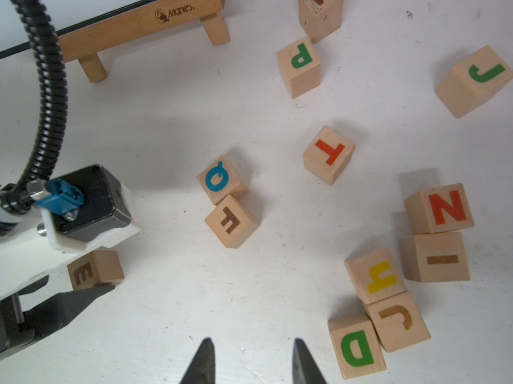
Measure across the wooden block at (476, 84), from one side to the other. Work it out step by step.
Real span ~ 3.3 cm
Edge pixels: (459, 63), (488, 99)
Span in pixels = sqrt((488 - 459)**2 + (99 - 63)**2) = 46 px
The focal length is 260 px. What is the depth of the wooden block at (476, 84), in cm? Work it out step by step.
Depth = focal length * real span / span in pixels = 260 * 3.3 / 46 = 18.7 cm
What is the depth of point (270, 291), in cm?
21.9
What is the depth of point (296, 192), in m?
0.23
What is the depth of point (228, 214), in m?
0.21
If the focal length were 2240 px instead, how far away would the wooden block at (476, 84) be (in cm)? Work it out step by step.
Depth = focal length * real span / span in pixels = 2240 * 3.3 / 46 = 160.7 cm
